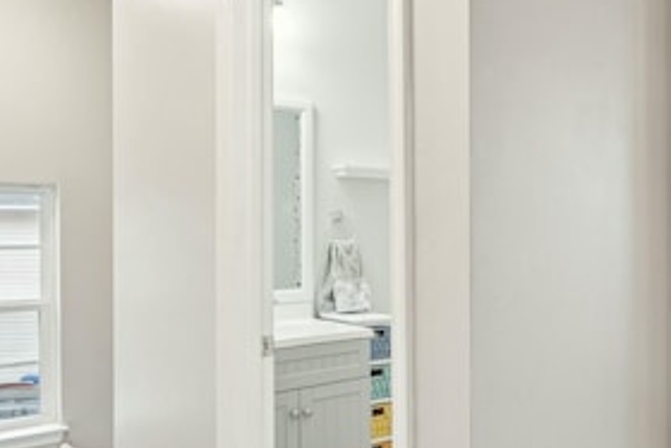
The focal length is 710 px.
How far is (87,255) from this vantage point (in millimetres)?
3851

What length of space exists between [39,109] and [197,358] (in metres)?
1.99

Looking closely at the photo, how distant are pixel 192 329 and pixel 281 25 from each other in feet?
5.61

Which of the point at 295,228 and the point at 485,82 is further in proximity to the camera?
the point at 295,228

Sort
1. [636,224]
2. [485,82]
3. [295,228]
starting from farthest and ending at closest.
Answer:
[295,228] → [636,224] → [485,82]

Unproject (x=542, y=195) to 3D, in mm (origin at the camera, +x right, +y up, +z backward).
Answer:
(423, 59, -1393)

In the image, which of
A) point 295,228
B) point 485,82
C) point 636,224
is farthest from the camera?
point 295,228

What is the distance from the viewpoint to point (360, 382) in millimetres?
3043

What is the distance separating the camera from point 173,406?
8.00 feet

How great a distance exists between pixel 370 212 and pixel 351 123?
1.52ft

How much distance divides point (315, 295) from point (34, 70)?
1.69 m

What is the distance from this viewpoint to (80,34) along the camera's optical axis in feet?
12.7

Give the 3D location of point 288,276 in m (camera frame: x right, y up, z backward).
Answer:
(-0.19, -0.25, -3.49)

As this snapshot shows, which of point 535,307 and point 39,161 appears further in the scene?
point 39,161

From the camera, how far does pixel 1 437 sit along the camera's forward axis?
363 cm

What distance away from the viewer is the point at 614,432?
150 cm

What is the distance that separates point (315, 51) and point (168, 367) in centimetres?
178

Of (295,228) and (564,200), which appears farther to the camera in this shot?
(295,228)

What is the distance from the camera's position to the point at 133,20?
2738mm

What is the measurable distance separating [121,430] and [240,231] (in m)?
1.12

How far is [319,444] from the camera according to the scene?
9.60 ft

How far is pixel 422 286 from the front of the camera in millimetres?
1407

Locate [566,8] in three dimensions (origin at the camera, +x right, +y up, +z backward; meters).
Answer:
(0.49, 0.46, -1.43)
